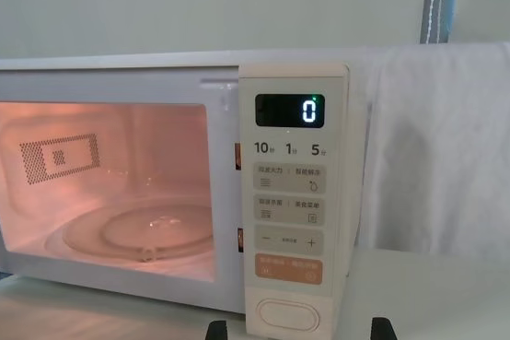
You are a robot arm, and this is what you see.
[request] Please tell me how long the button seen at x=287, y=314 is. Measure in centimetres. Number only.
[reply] 5.6
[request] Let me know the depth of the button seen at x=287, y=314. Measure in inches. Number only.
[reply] 13.0
